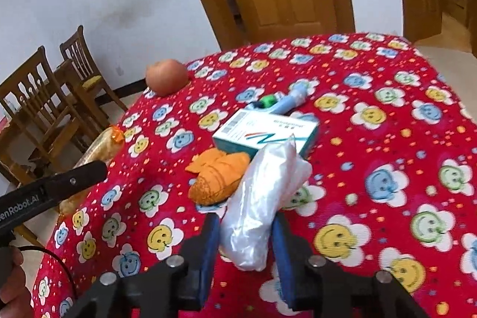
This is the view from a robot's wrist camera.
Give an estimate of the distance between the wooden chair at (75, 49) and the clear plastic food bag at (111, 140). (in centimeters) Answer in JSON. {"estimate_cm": 192.7}
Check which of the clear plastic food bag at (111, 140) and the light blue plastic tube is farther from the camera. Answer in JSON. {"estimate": "light blue plastic tube"}
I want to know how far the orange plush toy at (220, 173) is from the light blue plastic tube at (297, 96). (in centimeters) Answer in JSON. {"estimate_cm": 11.9}
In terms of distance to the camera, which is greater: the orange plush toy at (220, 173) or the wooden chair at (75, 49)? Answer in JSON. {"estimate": "wooden chair"}
